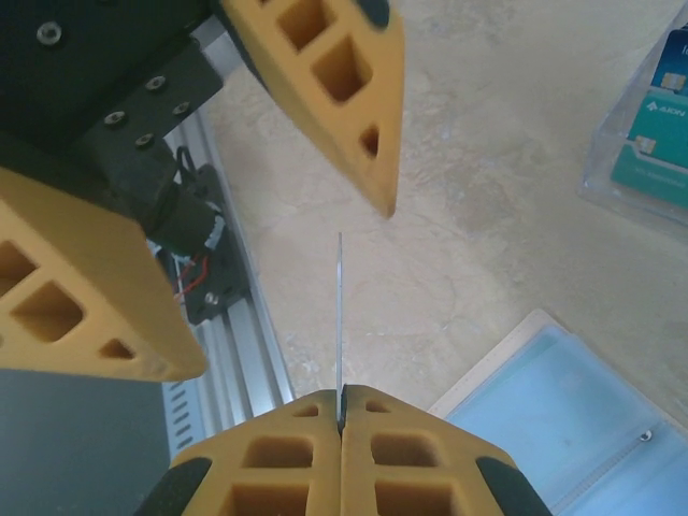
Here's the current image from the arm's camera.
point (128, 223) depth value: 13 centimetres.
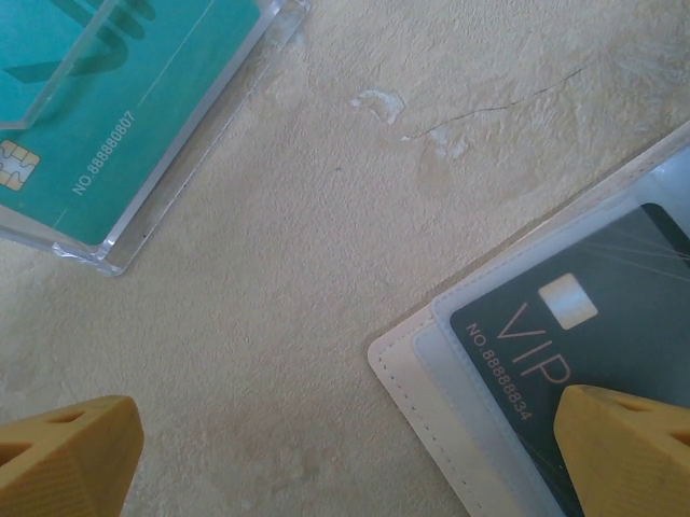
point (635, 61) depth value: 11 centimetres.
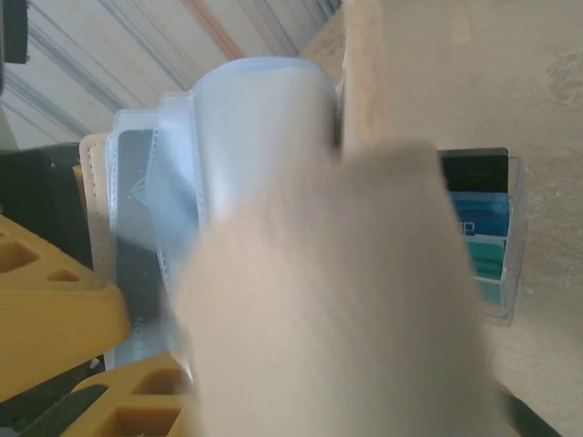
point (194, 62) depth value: 66 centimetres.
